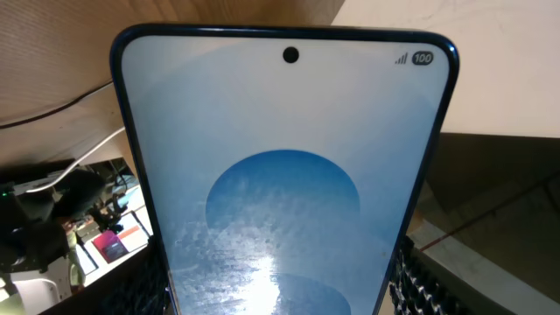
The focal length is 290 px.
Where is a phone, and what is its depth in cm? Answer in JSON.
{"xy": [283, 118], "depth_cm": 6.5}
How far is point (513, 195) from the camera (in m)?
2.81
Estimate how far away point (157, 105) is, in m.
0.06
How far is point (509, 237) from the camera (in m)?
2.80
